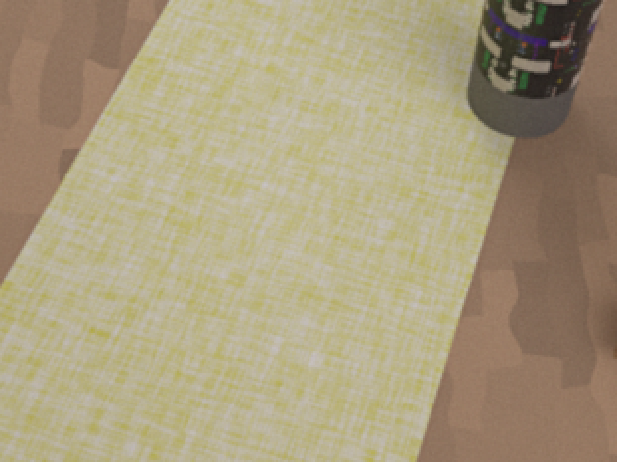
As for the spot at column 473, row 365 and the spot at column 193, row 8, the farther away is the spot at column 193, row 8.
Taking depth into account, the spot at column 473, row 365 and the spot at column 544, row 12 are 8.8 in apart.
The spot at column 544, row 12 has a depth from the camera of 28.6 in.
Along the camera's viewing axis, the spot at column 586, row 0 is 28.5 in out.
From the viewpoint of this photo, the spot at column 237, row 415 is 26.9 in away.
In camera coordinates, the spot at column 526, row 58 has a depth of 29.9 in.
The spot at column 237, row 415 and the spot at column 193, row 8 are 13.5 in apart.
